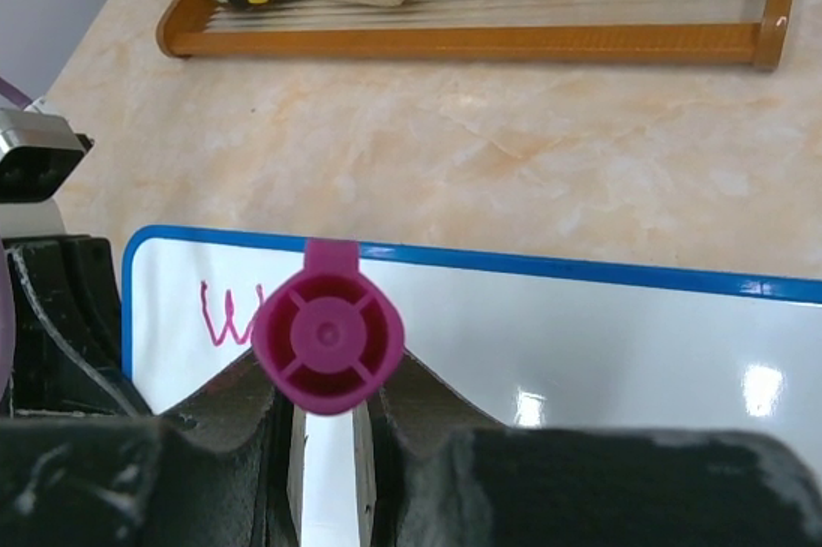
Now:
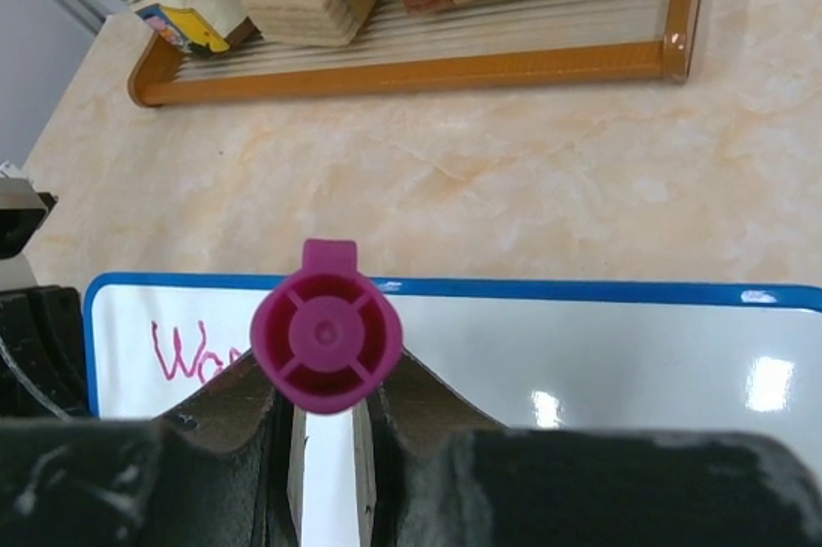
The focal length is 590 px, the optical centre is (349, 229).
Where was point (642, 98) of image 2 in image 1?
[723, 84]
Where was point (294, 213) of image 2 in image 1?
[332, 179]
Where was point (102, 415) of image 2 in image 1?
[135, 379]
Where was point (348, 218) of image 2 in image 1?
[392, 188]
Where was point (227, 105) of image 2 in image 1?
[261, 61]
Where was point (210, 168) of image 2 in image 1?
[241, 126]
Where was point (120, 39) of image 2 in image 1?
out of view
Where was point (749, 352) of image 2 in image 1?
out of view
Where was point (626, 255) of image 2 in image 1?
[699, 249]
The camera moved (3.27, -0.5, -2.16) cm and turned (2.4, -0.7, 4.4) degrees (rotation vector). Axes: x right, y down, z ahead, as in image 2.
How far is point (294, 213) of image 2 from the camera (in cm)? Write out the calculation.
Match in image 1: (332, 179)
Lens distortion: small
Corrected for the turn = (332, 179) rotated by (-2.4, 0.7, -4.4) degrees = (336, 205)
Disparity in x = 336 - 294 = 42 px
Pixels from centre = 336 - 349 = -13 px
Depth = (focal length · move right - pixels from centre · move ahead) / disparity = (590 · 3.27 - (-13) · (-2.16)) / 42 = (1929.3 - 28.08) / 42 = 1901.22 / 42 = 45.3 cm
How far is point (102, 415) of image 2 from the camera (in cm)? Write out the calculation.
Match in image 1: (135, 379)
Lens distortion: small
Corrected for the turn = (135, 379) rotated by (-2.4, 0.7, -4.4) degrees = (154, 421)
Disparity in x = 154 - 102 = 52 px
Pixels from centre = 154 - 349 = -195 px
Depth = (focal length · move right - pixels from centre · move ahead) / disparity = (590 · 3.27 - (-195) · (-2.16)) / 52 = (1929.3 - 421.2) / 52 = 1508.1 / 52 = 29.0 cm
